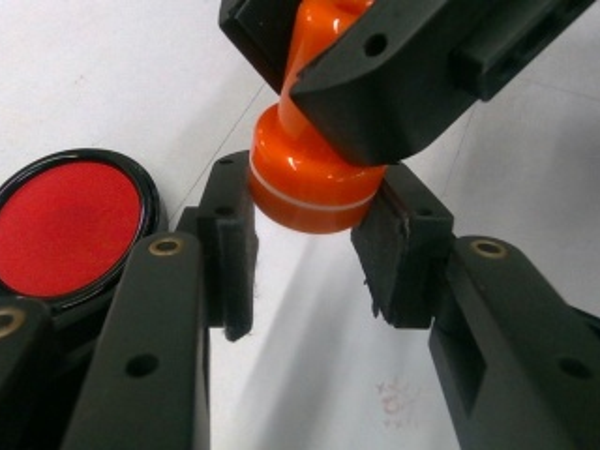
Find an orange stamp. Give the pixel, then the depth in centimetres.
column 306, row 179, 6.9 cm
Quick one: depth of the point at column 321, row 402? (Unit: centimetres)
Estimated at 12.6 cm.
